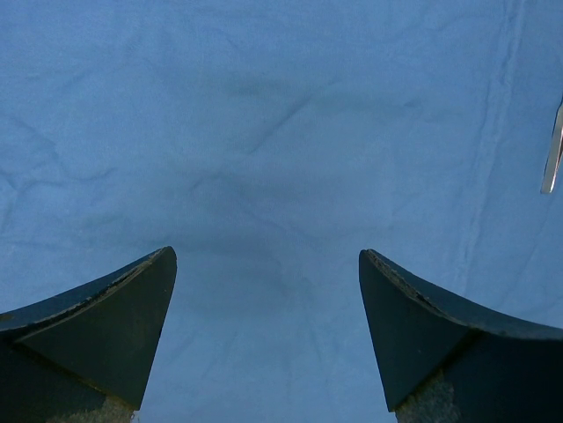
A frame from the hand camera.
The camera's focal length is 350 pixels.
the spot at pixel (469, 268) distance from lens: 34cm
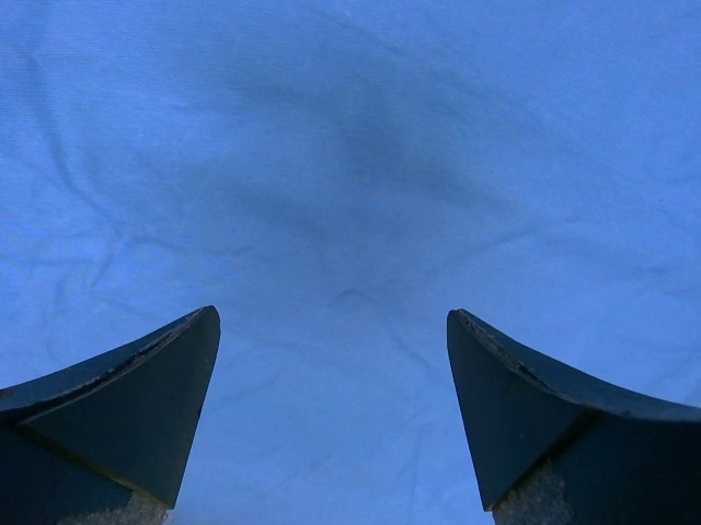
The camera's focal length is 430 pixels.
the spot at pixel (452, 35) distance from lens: 20cm
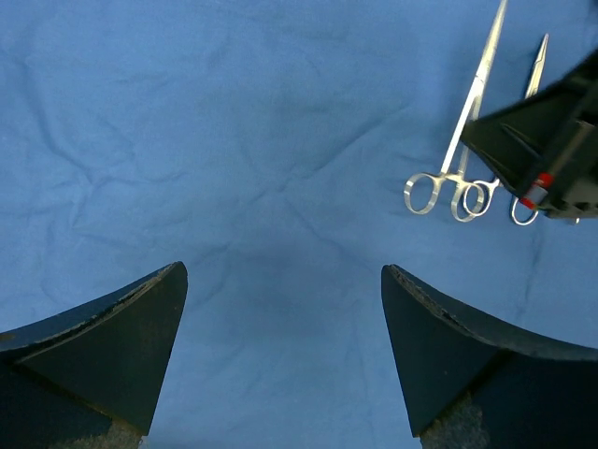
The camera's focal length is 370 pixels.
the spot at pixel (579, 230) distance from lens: 34cm
